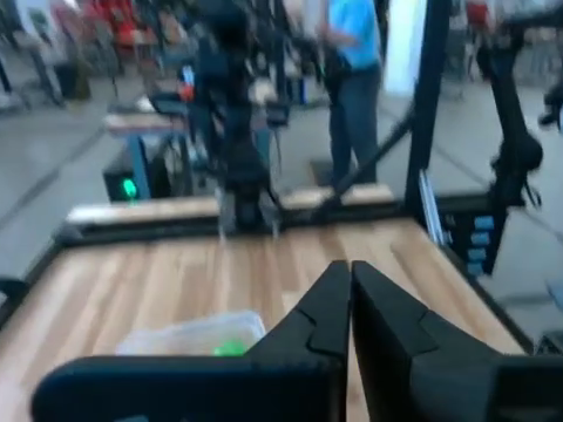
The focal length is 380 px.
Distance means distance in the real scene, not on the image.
What is the Euclidean distance between the point at (248, 21) and the point at (547, 224)? Tell me briefly. Roughly 263.0 cm in a straight line.
What is the Euclidean distance between the point at (170, 264) and the point at (87, 341)? Tell me briefly. Roughly 19.5 cm in a straight line.
What is the Euclidean distance between the point at (6, 100) and the point at (199, 295)? Tell me briefly. Roughly 525.3 cm in a straight line.
